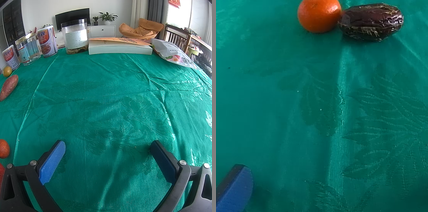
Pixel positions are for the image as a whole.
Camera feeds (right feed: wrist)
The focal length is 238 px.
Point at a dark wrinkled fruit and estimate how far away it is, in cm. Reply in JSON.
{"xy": [371, 21], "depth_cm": 13.9}
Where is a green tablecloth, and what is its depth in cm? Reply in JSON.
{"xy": [394, 115], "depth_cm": 12.2}
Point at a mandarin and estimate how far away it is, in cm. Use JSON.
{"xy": [319, 13], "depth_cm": 14.9}
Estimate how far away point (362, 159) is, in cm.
10.8
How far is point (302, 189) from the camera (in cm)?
9.9
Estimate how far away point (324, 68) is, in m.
0.142
